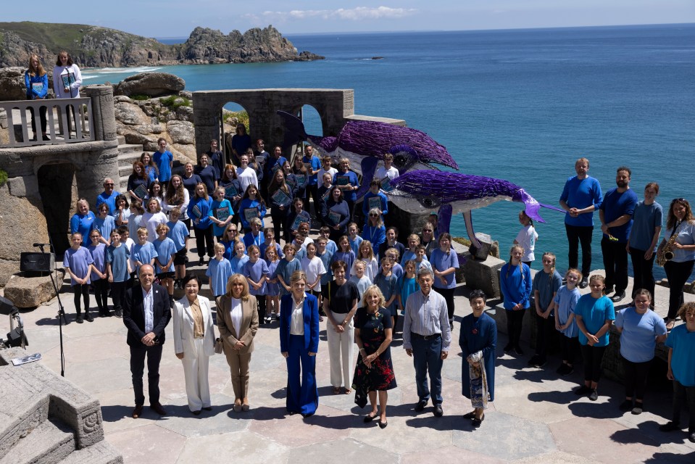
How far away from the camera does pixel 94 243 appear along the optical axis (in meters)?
10.6

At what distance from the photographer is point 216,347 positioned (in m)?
7.77

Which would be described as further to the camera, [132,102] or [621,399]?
[132,102]

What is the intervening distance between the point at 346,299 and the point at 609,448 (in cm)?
308

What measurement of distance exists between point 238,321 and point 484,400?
8.91 ft

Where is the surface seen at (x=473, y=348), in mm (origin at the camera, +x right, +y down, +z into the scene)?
(1311, 1210, 7434)

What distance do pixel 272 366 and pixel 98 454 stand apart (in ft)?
9.20

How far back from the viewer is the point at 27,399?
22.4 ft

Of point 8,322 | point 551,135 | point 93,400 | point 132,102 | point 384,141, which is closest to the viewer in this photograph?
point 93,400

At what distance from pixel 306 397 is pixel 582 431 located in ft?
9.57

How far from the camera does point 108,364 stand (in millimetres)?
9180

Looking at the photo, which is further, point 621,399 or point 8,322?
point 8,322

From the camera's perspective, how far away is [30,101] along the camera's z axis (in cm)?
1266

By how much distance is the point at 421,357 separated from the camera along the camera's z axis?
25.2 ft

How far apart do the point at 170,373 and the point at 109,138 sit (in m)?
6.41

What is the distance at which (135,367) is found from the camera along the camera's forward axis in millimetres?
7609

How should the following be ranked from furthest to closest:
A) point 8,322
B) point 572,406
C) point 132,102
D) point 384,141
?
point 132,102
point 384,141
point 8,322
point 572,406

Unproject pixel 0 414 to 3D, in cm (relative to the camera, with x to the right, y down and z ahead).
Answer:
(-318, 167, 655)

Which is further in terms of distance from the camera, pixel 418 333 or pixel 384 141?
pixel 384 141

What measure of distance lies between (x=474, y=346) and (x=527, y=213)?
3.43m

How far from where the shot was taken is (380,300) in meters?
7.39

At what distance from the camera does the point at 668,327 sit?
28.5ft

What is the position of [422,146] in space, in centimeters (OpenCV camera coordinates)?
(139, -158, 1327)
